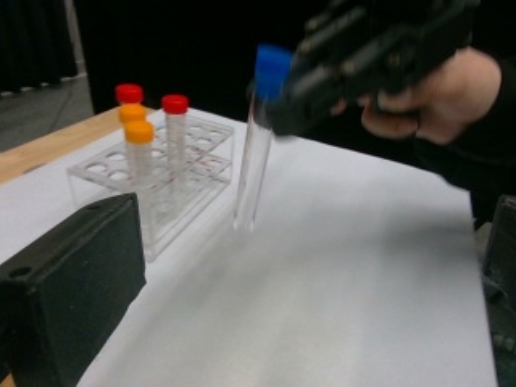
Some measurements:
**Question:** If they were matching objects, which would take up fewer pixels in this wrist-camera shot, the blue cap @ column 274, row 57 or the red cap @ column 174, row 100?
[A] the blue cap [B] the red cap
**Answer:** B

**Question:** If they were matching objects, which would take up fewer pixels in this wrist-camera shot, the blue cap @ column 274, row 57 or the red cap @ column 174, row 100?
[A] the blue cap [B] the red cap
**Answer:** B

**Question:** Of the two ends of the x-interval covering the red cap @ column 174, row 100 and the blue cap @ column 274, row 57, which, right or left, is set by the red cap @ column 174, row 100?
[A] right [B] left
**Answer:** B

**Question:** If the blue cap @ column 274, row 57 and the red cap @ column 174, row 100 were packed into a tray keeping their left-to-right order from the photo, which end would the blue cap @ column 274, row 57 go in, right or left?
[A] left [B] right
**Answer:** B

